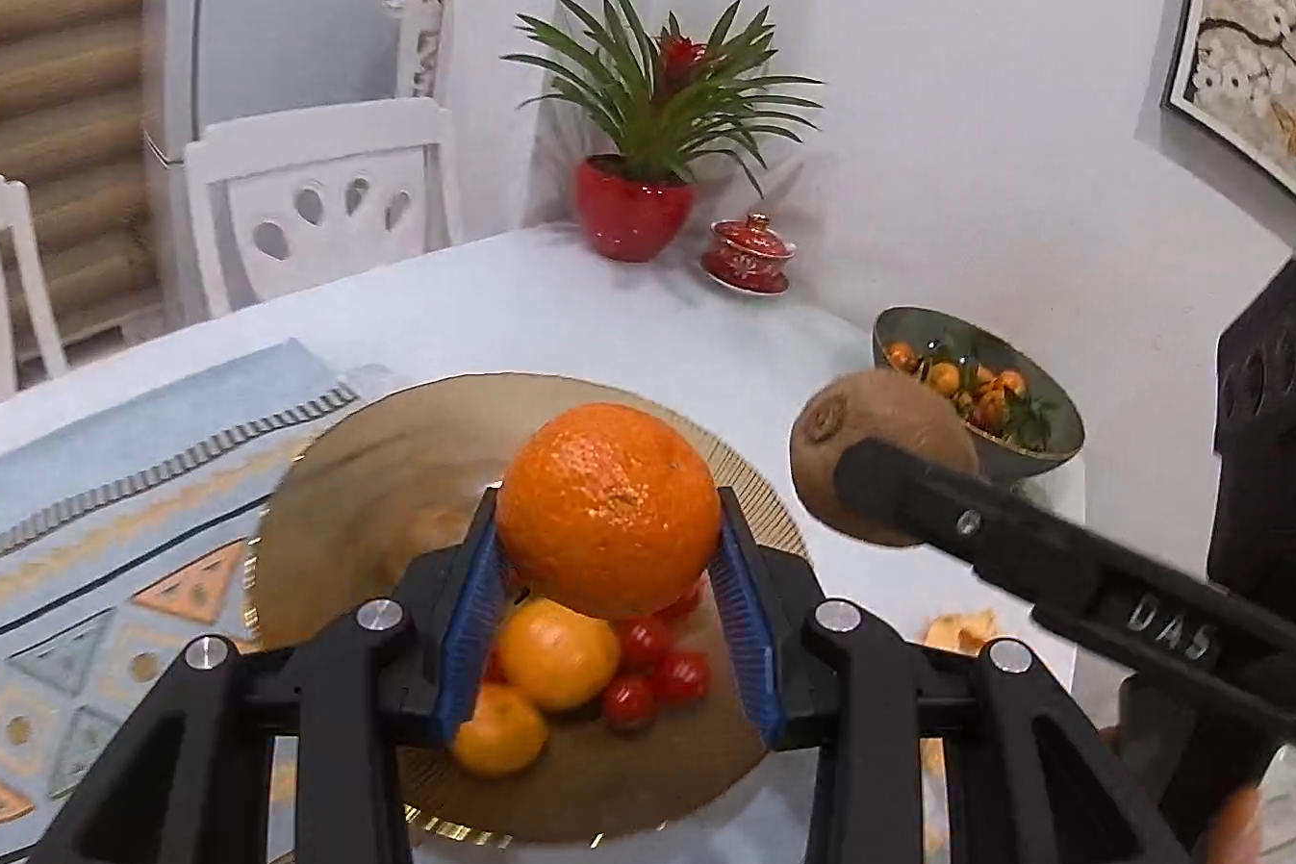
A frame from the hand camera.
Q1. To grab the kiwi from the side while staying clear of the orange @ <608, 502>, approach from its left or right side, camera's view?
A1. right

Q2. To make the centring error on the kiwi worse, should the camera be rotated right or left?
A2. left

